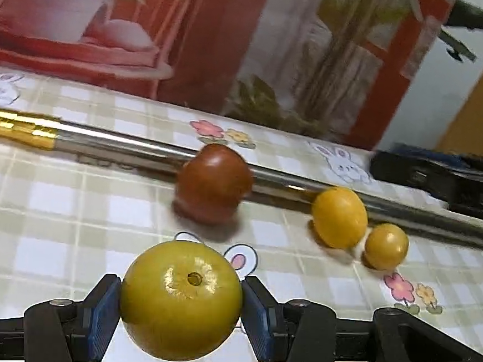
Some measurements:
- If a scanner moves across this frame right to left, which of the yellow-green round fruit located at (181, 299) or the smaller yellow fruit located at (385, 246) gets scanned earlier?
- the smaller yellow fruit
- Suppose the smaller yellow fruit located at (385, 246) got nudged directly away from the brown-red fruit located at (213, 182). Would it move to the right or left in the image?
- right
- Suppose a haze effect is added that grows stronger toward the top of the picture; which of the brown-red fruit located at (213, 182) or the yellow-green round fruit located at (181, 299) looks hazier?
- the brown-red fruit
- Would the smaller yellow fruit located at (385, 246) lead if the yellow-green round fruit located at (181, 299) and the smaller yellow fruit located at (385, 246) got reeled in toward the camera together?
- no
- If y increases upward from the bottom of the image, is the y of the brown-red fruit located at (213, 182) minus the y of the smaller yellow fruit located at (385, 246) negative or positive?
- positive
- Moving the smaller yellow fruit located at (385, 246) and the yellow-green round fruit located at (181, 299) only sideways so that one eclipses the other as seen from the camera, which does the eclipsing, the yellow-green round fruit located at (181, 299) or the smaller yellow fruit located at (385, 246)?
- the yellow-green round fruit
